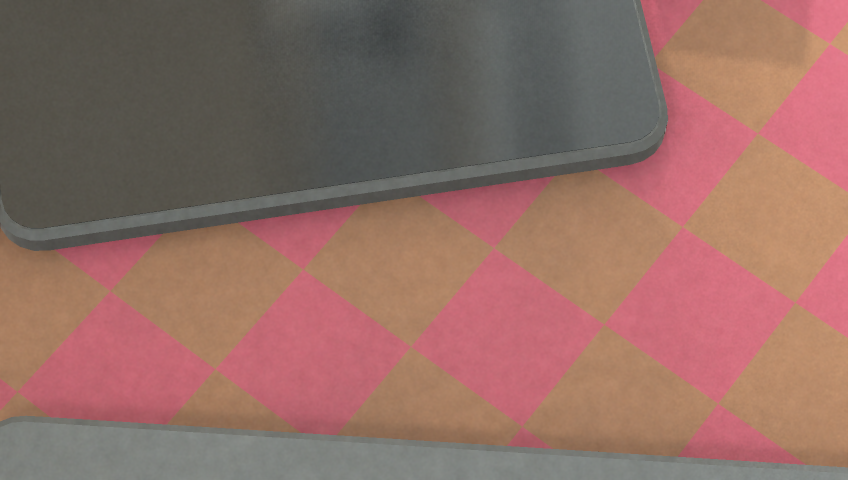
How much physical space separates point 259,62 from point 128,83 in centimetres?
2.8

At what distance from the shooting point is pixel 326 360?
445 millimetres

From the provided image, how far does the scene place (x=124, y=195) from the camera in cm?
45.2

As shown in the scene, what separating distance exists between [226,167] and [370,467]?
7.4 cm

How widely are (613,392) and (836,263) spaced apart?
5.6cm

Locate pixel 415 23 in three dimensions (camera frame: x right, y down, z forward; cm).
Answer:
(-0.2, -4.7, 47.1)

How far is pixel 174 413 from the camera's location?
440 millimetres

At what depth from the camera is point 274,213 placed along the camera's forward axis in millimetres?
456

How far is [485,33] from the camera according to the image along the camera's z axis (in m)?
0.470

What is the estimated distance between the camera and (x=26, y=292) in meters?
0.451

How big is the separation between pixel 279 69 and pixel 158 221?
43 mm

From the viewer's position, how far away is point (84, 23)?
470 millimetres

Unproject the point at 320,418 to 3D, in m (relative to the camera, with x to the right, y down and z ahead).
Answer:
(-0.021, 0.036, 0.440)

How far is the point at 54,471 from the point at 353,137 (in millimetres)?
95

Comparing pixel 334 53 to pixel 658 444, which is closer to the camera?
pixel 658 444

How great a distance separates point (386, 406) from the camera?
44.1 cm

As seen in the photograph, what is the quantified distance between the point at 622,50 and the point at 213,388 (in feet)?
0.374

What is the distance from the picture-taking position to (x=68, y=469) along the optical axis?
0.422 meters

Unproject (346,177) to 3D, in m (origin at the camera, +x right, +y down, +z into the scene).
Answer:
(-0.016, -0.013, 0.454)
